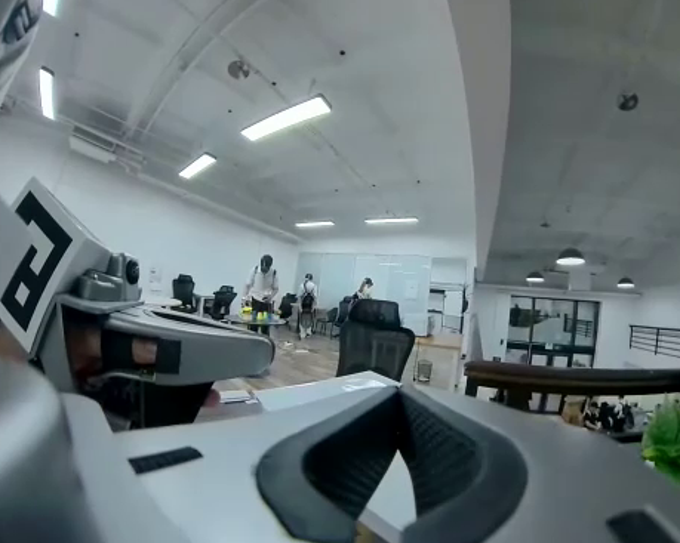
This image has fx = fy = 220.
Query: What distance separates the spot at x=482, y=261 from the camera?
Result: The distance between the lens and the spot at x=482, y=261 is 361 cm.
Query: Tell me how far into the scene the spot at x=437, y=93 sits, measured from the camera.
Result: Looking through the camera, the spot at x=437, y=93 is about 200 cm away.
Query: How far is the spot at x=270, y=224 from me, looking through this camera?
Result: The spot at x=270, y=224 sits 589 cm from the camera.
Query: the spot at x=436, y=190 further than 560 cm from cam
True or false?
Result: False
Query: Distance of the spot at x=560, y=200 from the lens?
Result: The estimated depth of the spot at x=560, y=200 from the camera is 230 cm.
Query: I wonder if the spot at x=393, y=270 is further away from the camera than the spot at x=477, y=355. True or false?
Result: True
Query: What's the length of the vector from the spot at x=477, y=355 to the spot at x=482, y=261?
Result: The distance separating the spot at x=477, y=355 and the spot at x=482, y=261 is roughly 369 cm.
